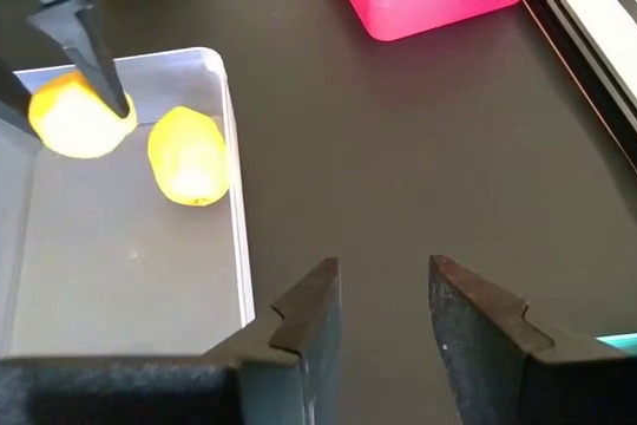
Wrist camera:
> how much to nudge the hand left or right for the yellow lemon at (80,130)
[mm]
Left by 170 millimetres.
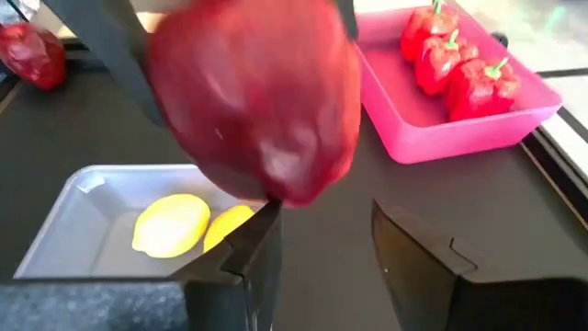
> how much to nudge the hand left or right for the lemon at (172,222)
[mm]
Left by 116 millimetres.
